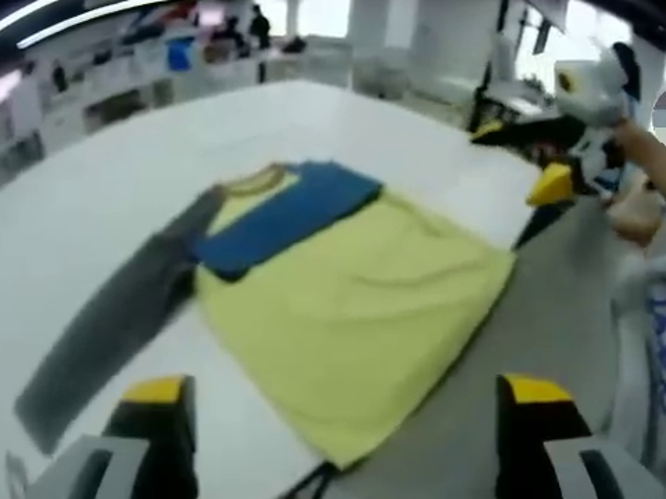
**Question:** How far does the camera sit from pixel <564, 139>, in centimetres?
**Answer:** 23.8

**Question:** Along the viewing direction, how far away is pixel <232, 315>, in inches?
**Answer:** 11.5

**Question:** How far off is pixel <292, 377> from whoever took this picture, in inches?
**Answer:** 9.7

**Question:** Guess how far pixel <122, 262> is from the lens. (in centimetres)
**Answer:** 33.2

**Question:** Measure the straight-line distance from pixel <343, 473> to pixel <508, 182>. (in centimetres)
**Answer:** 67.6

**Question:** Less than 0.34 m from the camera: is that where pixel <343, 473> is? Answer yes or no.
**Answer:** Yes

